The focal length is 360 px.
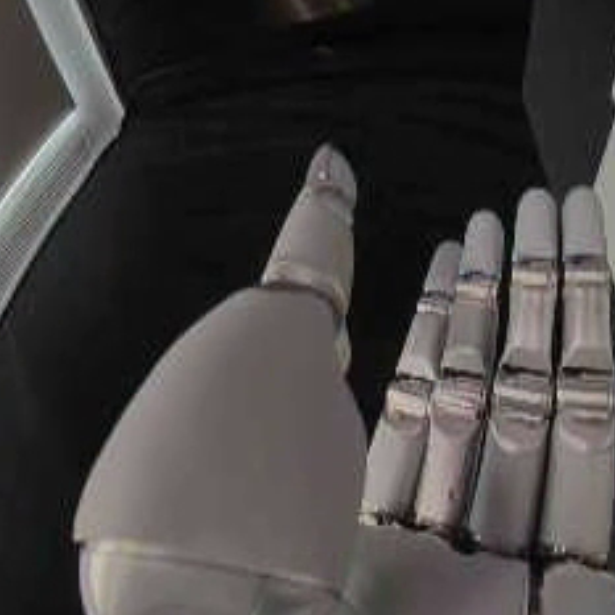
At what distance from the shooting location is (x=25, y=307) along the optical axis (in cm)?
121.5

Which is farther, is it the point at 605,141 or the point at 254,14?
the point at 254,14

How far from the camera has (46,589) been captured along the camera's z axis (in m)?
0.686

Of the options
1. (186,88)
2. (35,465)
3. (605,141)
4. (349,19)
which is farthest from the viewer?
(186,88)

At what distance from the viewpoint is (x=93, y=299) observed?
1.092 m

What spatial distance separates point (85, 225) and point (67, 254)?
0.402ft

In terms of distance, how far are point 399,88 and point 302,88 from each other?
37.8cm

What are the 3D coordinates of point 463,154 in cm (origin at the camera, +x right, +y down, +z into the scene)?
(43.6, -35.2, 92.1)

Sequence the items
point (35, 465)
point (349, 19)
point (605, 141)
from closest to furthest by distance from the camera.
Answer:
point (605, 141) → point (35, 465) → point (349, 19)

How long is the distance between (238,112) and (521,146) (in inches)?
40.38

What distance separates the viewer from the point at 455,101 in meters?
1.030

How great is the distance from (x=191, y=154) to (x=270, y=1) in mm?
554

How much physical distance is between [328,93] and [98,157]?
1175mm

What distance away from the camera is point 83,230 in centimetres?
131.0

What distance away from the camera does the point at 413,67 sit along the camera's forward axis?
3.730ft

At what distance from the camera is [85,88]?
1447mm

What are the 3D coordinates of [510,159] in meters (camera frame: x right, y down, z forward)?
(0.562, -0.336, 0.868)

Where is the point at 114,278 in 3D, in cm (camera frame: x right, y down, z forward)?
(-64.4, -7.9, 110.6)

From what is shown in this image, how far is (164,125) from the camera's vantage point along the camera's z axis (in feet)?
4.864

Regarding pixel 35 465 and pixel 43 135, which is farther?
pixel 43 135

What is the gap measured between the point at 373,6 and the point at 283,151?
20.74 inches

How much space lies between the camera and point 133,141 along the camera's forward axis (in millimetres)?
1521

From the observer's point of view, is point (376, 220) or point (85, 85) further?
point (85, 85)
